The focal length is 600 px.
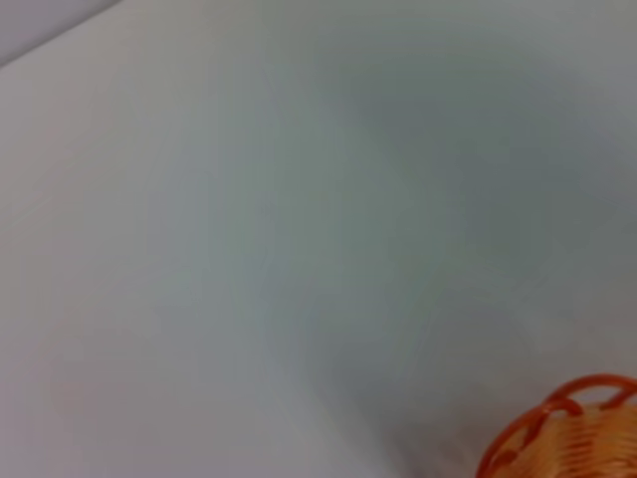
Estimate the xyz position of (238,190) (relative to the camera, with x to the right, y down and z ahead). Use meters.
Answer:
(-0.032, -0.022, 0.260)

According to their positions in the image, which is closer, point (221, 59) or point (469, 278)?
point (469, 278)

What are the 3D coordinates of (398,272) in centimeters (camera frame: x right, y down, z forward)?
(3.5, 1.2, 24.7)

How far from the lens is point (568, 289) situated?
0.802ft

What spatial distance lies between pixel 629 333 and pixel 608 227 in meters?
0.045

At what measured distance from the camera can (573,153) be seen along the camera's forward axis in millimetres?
270

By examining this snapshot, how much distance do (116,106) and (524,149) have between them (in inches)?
7.21

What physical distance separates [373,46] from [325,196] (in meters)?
0.084

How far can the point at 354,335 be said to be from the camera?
0.775 feet

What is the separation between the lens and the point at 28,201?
0.257 m

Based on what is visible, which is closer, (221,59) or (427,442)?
(427,442)

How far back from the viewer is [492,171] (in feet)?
0.871

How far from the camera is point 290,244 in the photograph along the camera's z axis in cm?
25.1

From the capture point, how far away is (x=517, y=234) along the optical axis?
0.834ft

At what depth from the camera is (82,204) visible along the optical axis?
257 mm

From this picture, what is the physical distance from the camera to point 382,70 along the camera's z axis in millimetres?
286

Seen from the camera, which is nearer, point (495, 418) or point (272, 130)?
point (495, 418)

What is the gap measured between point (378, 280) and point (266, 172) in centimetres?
6.8

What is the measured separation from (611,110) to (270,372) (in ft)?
0.636

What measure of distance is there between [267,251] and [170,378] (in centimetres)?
6.2

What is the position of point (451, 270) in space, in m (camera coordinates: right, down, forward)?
(0.057, 0.012, 0.248)
